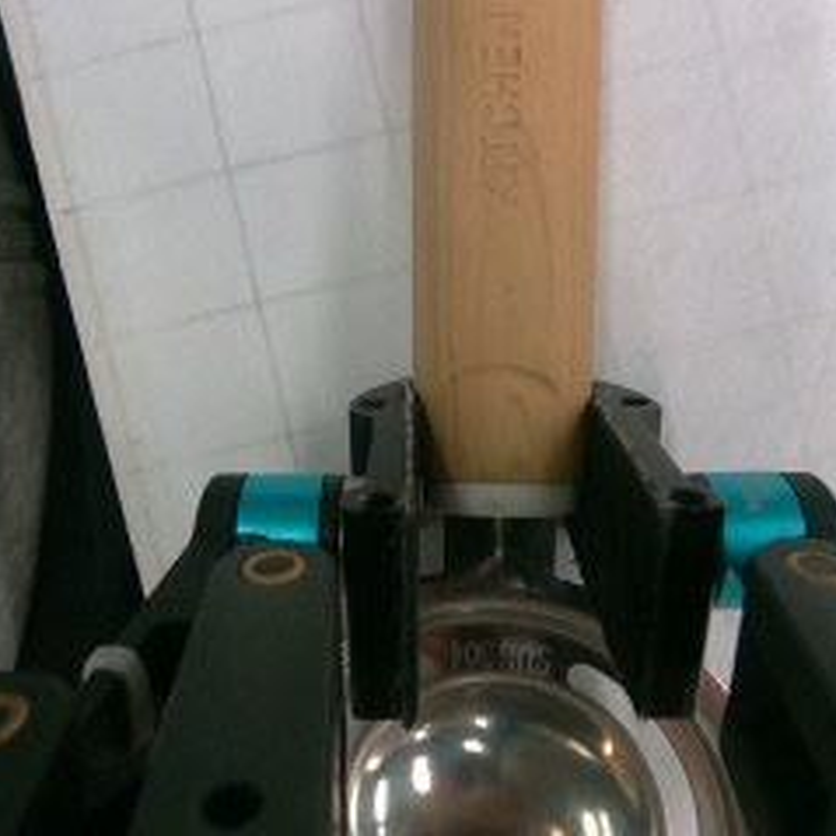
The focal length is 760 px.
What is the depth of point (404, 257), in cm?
11.0
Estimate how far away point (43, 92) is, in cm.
11.0
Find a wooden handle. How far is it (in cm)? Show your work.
Pixel: (505, 47)
Edge pixels: (418, 255), (592, 255)
Size in the image = 592 - 418 = 174 px
True size ~ 2.0 cm
Distance = focal length * true size / size in the image = 760 * 2.0 / 174 = 8.7 cm
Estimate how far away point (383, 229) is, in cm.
10.9
